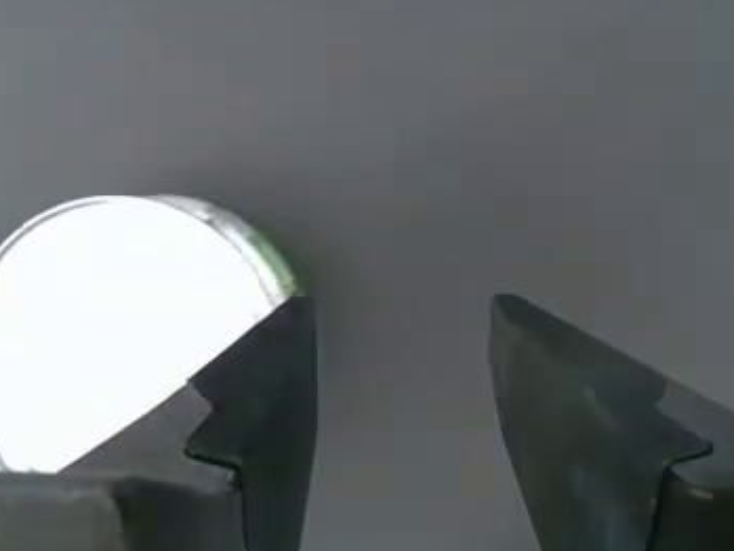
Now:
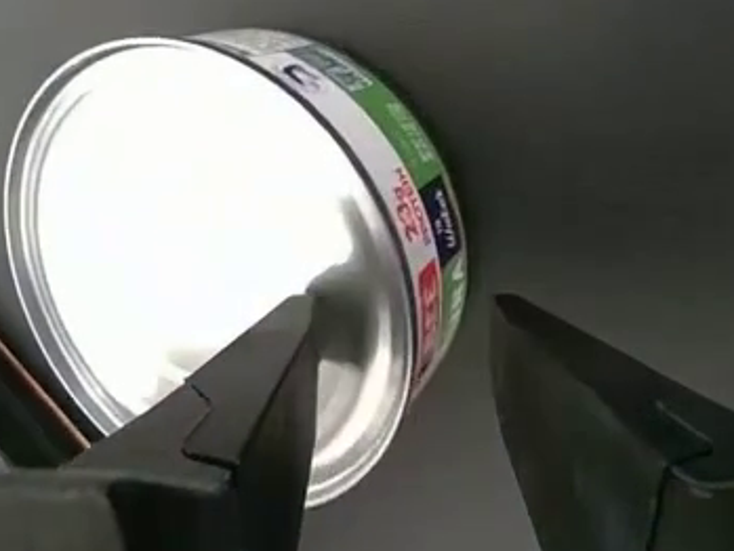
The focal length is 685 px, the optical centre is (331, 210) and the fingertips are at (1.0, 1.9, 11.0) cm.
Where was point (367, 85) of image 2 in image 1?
[250, 232]
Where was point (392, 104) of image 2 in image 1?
[265, 244]
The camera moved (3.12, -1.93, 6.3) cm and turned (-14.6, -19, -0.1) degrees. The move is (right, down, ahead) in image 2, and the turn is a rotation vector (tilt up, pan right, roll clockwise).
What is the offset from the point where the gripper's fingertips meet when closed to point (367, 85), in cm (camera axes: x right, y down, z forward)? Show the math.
In image 1: (250, 232)
Lens distortion: small
With the camera's turn undone = (250, 232) rotated by (14.6, 19, 0.1) degrees = (482, 52)
Disparity in x = 482 - 367 = 115 px
Pixels from centre = 482 - 331 = 151 px
Depth = (focal length * move right - pixels from centre * move ahead) / disparity = (685 * 3.12 - 151 * 6.3) / 115 = (2137.2 - 951.3) / 115 = 1185.9 / 115 = 10.3 cm
Right of the camera = (x - centre x) * depth / focal length = (367 - 331) * 10.3 / 685 = 0.5 cm
Down from the camera = (y - centre y) * depth / focal length = (85 - 210) * 10.3 / 685 = -1.9 cm
From the fingertips = (right, down, depth) - fingertips = (0.5, -1.9, 10.3) - (1.0, 1.9, 11.0) = (-0.5, -3.8, -0.7) cm
Between the fingers? no
